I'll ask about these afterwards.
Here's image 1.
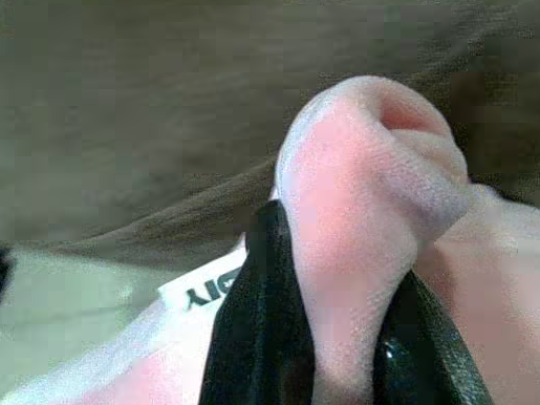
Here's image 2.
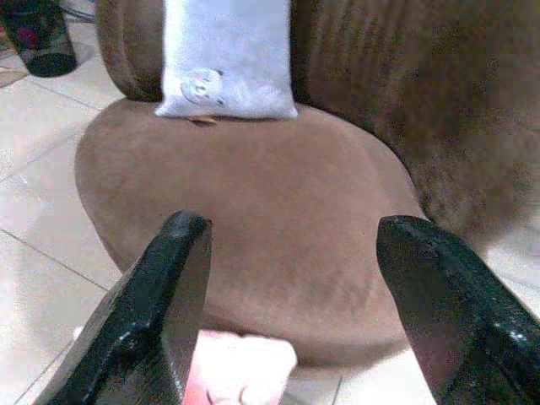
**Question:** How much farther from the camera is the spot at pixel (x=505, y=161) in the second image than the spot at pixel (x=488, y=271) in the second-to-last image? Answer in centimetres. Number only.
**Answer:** 34.1

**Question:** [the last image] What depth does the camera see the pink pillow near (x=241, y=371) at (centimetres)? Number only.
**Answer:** 41.7

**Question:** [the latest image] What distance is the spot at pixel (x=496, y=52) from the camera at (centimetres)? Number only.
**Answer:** 49.1

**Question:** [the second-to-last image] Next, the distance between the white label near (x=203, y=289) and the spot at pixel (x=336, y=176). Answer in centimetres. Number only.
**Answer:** 7.2

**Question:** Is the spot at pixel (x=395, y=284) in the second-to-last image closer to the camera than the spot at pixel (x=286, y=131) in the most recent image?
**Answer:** yep

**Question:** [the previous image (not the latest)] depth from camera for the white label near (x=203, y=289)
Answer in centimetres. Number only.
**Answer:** 12.6

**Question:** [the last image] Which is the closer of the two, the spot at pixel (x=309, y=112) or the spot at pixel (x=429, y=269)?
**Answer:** spot at pixel (x=429, y=269)

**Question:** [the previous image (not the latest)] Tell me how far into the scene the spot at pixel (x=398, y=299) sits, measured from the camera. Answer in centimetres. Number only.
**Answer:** 6.5

